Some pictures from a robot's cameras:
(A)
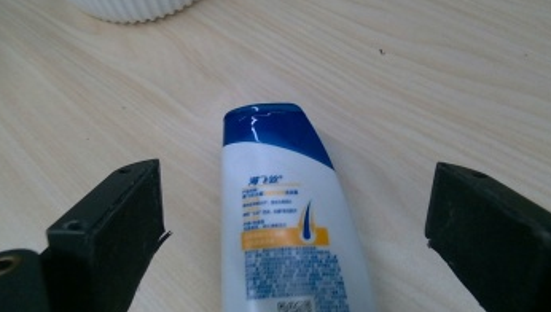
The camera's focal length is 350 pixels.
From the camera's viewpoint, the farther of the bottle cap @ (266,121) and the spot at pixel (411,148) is the spot at pixel (411,148).
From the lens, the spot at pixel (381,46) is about 23.0cm away.
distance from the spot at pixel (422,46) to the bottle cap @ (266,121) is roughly 13.2cm
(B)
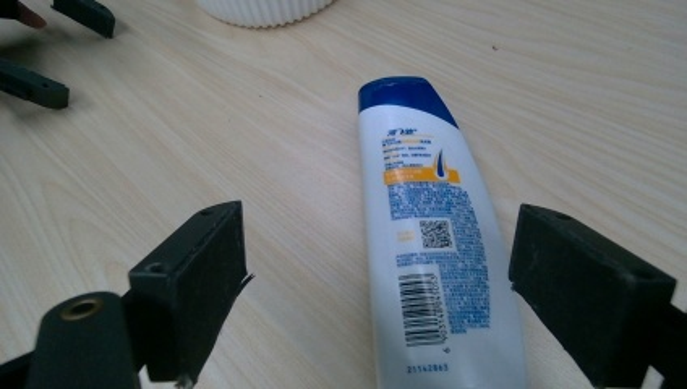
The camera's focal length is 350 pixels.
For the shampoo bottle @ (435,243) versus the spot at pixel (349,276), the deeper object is the spot at pixel (349,276).
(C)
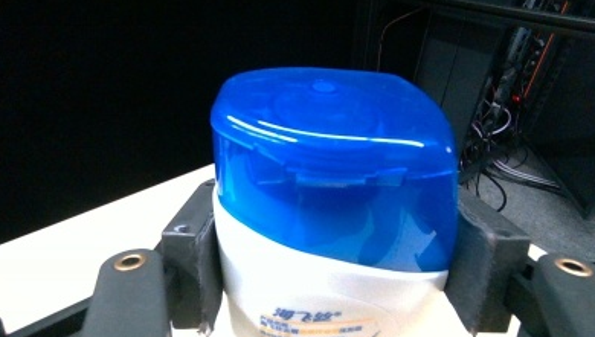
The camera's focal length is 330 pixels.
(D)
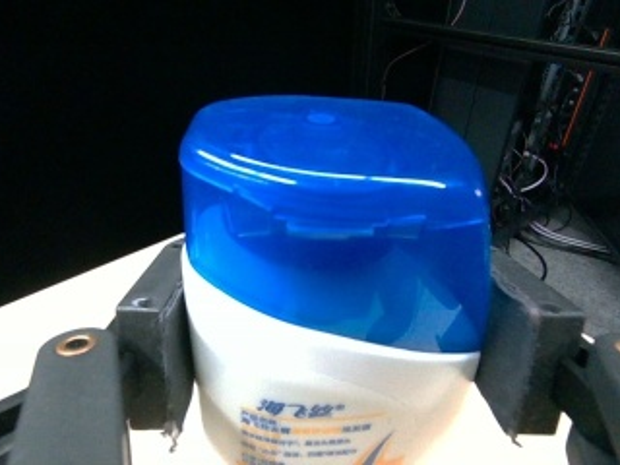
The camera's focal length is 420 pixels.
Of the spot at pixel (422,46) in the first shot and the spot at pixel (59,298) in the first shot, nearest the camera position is the spot at pixel (59,298) in the first shot.
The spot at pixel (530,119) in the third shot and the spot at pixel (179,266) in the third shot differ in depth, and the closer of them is the spot at pixel (179,266) in the third shot.
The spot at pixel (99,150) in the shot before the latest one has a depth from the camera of 80.1cm.
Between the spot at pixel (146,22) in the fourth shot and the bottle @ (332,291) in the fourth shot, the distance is 91.5cm.
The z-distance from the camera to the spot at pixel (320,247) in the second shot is 18.5cm.
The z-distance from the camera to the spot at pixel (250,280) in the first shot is 13.0cm.
